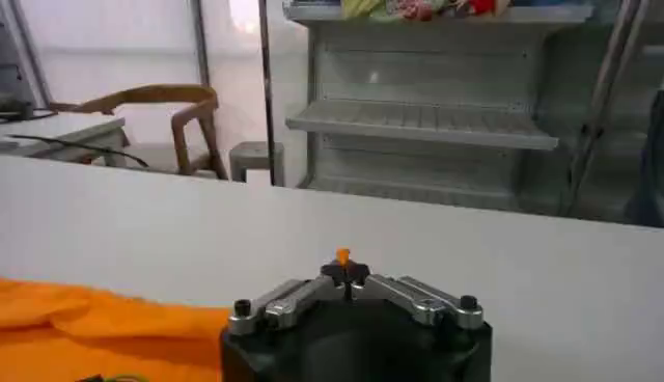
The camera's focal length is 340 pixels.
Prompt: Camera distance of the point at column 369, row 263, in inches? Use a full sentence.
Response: The camera is separated from the point at column 369, row 263 by 14.8 inches.

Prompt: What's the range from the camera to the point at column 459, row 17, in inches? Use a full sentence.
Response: Measured from the camera, the point at column 459, row 17 is 38.0 inches away.

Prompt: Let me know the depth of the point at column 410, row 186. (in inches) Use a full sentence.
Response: The depth of the point at column 410, row 186 is 61.9 inches.

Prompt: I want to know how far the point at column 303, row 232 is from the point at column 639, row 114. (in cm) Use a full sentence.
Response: The point at column 303, row 232 and the point at column 639, row 114 sit about 105.2 centimeters from each other.

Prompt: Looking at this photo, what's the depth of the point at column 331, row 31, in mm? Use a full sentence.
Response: The point at column 331, row 31 is at a depth of 1432 millimeters.

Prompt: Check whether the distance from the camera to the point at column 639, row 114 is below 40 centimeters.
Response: No.

